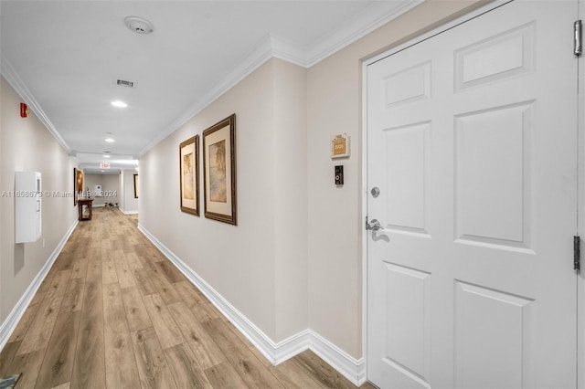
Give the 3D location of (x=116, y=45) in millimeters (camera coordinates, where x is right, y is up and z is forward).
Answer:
(-1288, 1094, 1982)

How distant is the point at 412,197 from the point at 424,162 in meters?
0.20

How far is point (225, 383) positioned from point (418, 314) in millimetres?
1299

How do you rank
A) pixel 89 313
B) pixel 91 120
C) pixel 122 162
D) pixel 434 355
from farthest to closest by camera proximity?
pixel 122 162, pixel 91 120, pixel 89 313, pixel 434 355

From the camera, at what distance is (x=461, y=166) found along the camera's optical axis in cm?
130

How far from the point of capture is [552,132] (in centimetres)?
105

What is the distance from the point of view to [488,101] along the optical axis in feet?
3.94

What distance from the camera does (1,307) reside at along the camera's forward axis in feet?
7.27

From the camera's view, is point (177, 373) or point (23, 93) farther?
point (23, 93)

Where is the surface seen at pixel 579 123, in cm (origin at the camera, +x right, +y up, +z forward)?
(105, 26, 99)

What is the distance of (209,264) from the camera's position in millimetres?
3129

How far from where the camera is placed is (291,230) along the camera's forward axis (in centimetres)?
205

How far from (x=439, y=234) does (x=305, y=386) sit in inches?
50.4

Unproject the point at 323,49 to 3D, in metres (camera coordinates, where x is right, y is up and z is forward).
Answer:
(0.22, 1.04, 1.94)

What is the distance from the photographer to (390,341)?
1.64 metres

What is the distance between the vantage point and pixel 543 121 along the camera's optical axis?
1067 millimetres

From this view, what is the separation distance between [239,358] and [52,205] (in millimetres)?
4627

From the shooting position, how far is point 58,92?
293 cm

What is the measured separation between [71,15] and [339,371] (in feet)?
9.36

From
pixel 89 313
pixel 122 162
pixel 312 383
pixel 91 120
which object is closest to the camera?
pixel 312 383

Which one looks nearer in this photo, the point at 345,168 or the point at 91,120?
the point at 345,168

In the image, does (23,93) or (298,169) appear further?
(23,93)

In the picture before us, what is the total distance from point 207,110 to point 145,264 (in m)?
2.90
